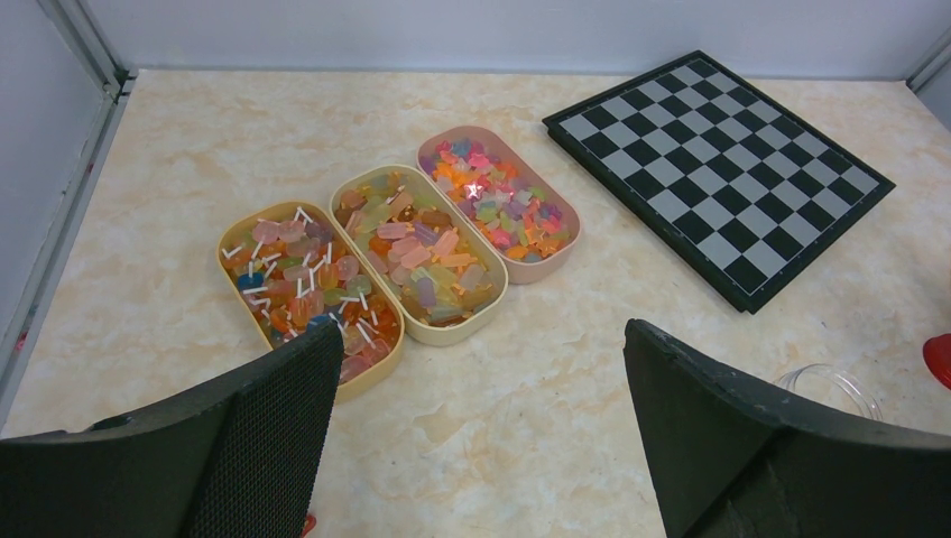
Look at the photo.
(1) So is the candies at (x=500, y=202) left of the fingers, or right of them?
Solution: right
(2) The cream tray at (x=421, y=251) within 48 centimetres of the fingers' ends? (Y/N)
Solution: Y
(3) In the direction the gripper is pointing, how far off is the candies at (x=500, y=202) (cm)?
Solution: 29 centimetres
